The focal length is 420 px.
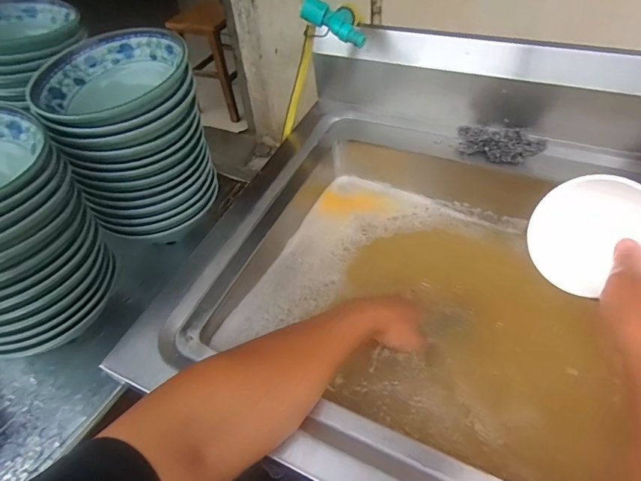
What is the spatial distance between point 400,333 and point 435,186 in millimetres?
343

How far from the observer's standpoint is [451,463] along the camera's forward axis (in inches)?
15.26

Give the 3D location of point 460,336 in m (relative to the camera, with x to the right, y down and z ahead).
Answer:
(0.177, 0.121, 0.531)

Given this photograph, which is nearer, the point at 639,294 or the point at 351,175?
the point at 639,294

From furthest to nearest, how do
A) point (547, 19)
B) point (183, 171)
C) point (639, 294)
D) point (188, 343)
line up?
point (547, 19)
point (183, 171)
point (188, 343)
point (639, 294)

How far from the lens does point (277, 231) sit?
23.07 inches

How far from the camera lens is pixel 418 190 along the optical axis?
0.753 m

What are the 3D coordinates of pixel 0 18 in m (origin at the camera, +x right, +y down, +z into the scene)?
(-0.413, -0.286, 0.540)

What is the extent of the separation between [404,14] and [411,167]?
0.693 metres

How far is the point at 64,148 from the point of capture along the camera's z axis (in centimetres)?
41.3

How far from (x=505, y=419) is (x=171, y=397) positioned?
14.01 inches

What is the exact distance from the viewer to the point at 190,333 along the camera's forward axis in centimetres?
47.2

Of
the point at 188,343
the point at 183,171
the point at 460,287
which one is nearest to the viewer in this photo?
the point at 188,343

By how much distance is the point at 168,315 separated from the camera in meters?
0.487

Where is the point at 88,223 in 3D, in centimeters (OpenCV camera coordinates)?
(-24.2, -1.8, 43.8)

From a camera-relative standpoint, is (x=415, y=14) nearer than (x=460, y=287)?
No

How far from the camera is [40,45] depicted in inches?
18.97

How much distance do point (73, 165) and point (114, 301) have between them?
7.62 inches

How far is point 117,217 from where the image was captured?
1.659 feet

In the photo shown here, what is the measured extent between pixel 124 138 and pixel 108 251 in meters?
0.134

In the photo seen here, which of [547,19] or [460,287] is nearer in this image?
[460,287]

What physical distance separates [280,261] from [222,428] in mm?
315

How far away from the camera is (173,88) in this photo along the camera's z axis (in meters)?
0.446
